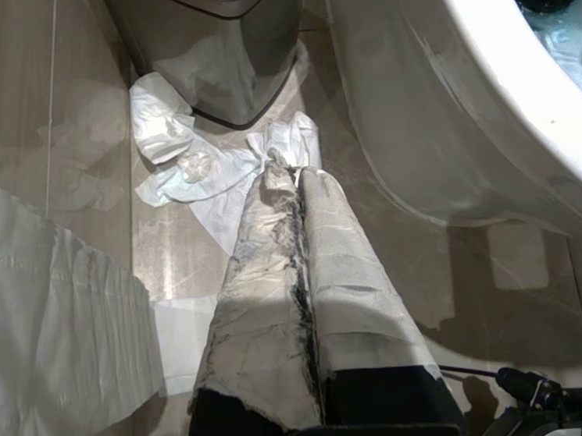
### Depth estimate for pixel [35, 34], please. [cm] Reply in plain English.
I'd say 43.3 centimeters.

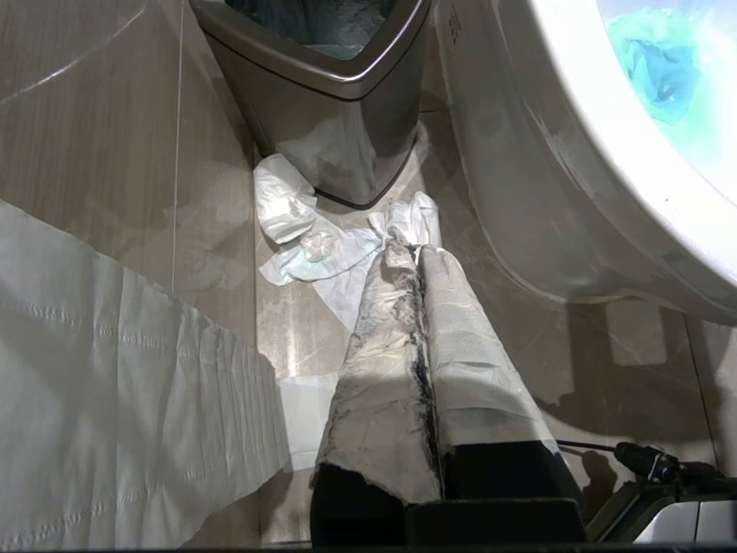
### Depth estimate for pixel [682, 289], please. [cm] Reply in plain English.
I'd say 27.5 centimeters.

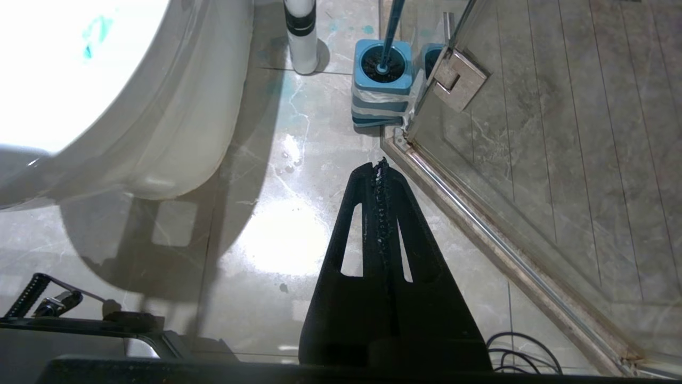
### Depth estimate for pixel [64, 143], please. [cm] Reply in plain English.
I'd say 25.7 centimeters.

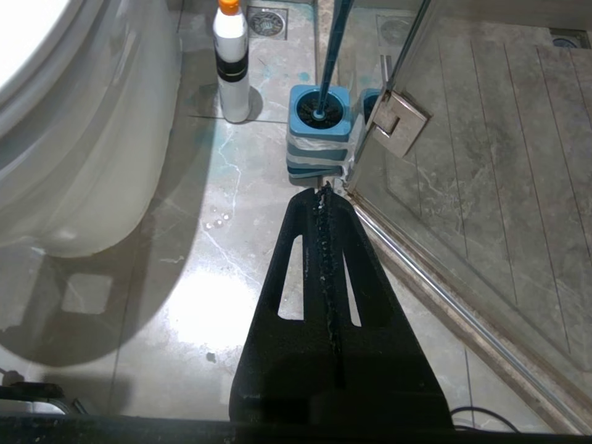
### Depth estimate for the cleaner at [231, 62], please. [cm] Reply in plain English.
I'd say 67.9 centimeters.

